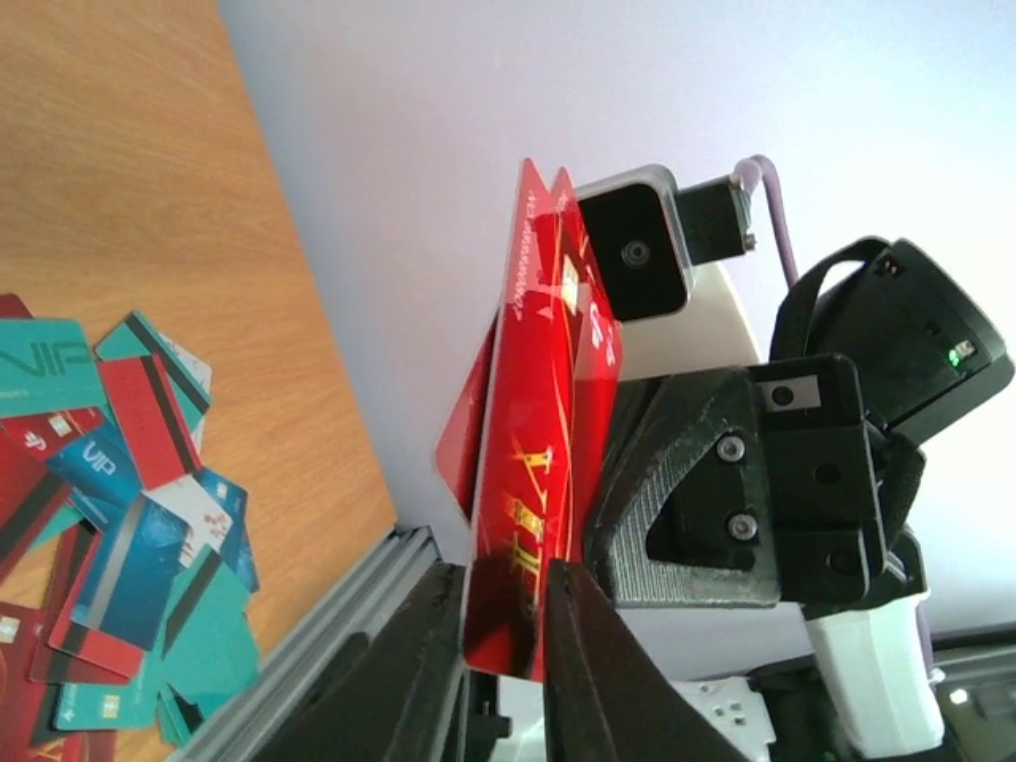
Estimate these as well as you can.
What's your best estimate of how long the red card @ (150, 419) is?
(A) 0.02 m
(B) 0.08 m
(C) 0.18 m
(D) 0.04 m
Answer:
B
